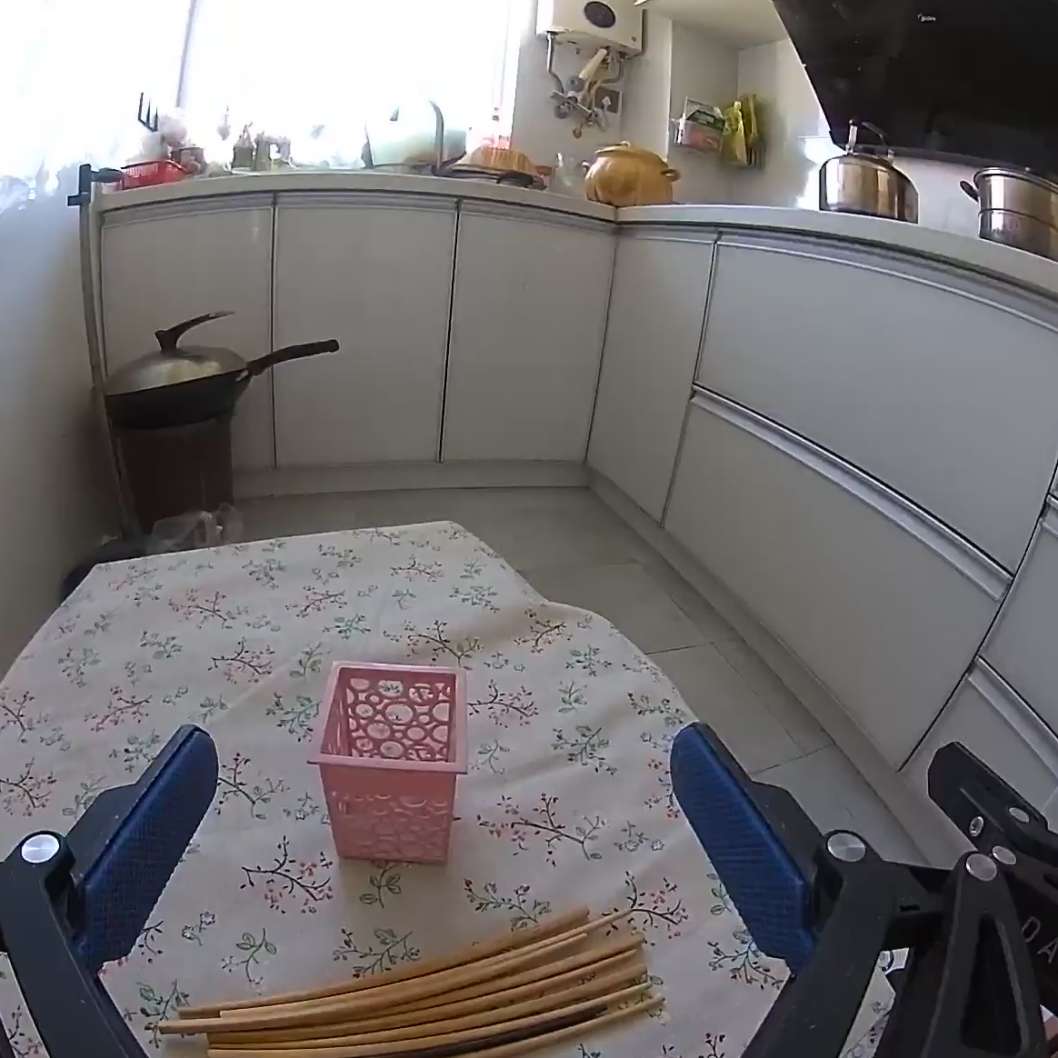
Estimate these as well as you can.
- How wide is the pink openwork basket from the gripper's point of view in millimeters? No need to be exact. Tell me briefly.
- Best guess: 76 mm.
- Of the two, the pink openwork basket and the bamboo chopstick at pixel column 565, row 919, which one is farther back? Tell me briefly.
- The pink openwork basket, it's more distant.
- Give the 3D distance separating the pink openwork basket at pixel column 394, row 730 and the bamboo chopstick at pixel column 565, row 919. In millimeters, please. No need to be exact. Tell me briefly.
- The distance is about 156 mm.
